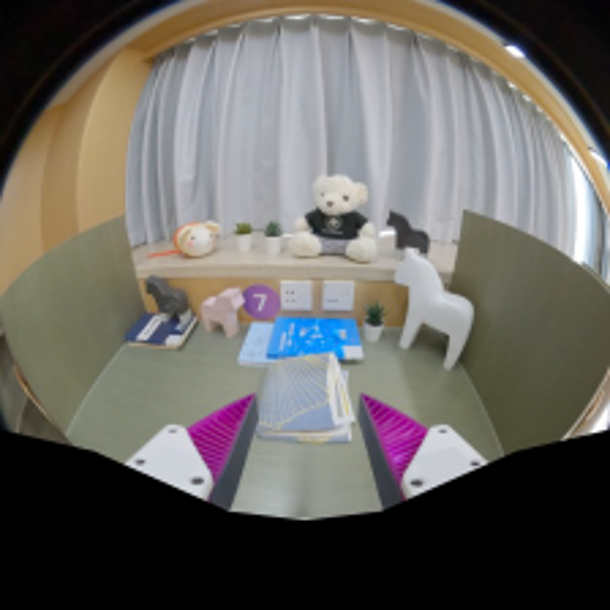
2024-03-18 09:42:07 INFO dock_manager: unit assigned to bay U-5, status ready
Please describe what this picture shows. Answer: A gripper with two magenta-sided fingers reaches over a grey-green desk holding booklets, horse figures and a small potted plant, with stuffed toys and more plants on a ledge in front of a curtain.
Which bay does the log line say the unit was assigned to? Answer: The unit was assigned to bay U-5.
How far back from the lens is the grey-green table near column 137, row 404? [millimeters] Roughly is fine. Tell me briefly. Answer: Roughly 424 mm from the viewpoint.
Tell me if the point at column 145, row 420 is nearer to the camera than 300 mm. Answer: no
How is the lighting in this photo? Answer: Bright and fairly even
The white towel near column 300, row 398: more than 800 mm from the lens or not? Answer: no
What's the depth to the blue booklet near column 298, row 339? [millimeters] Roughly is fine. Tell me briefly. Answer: About 628 mm.
